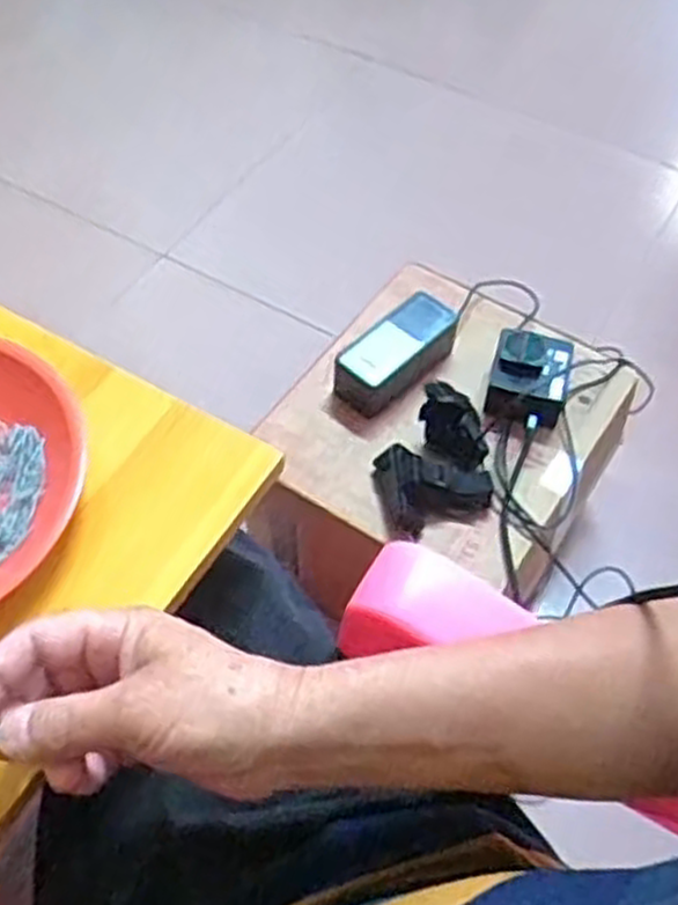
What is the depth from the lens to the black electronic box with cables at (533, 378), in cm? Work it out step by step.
Edge pixels: (540, 333), (519, 423)
Real size across the view ≈ 8.7 cm
Size in pixels = sqrt((540 - 519)^2 + (423 - 333)^2) = 92 px
Focal length ≈ 900 px
Distance = focal length * real size / size in pixels = 900 * 8.7 / 92 = 85.1 cm
